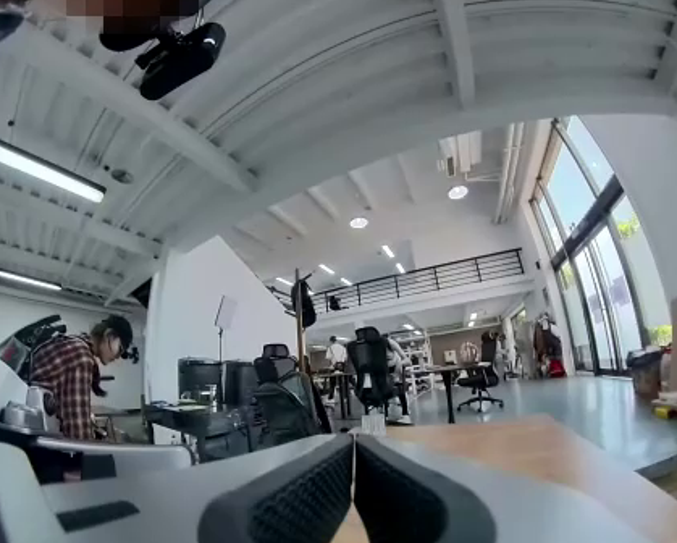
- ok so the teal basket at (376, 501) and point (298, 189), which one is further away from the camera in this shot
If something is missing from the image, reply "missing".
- missing
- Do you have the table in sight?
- Yes.
